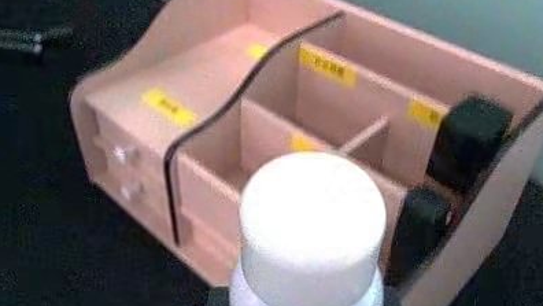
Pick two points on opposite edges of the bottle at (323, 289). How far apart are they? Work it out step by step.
Actual size ≈ 3.9 cm
Edges: (230, 285), (381, 292)
Apparent size = √((381 − 230)² + (292 − 285)²) = 151 px
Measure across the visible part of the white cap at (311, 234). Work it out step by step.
Actual size ≈ 3.1 cm
Edges: (242, 234), (383, 234)
Apparent size = 383 − 242 = 141 px
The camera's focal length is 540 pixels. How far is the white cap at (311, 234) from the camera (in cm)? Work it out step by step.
Depth = focal length × actual size ÷ apparent size = 540 × 3.1 ÷ 141 = 11.9 cm
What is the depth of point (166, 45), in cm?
44.1
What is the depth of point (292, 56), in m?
0.387
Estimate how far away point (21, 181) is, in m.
0.448
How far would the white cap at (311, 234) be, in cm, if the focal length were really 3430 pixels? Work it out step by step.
Depth = focal length × actual size ÷ apparent size = 3430 × 3.1 ÷ 141 = 75.4 cm
